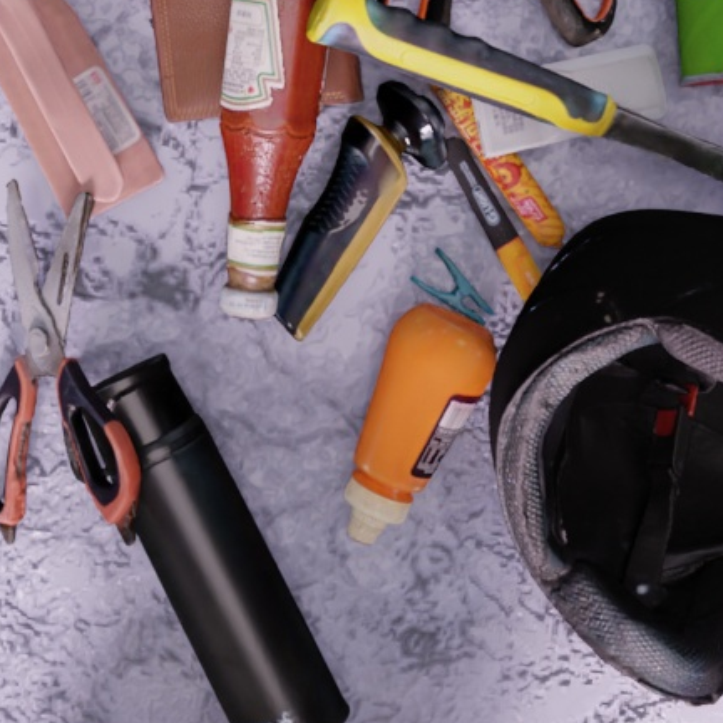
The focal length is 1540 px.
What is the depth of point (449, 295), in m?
0.939
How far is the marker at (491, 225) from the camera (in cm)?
94.5
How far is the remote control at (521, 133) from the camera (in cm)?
93.2
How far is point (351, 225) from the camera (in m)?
0.893
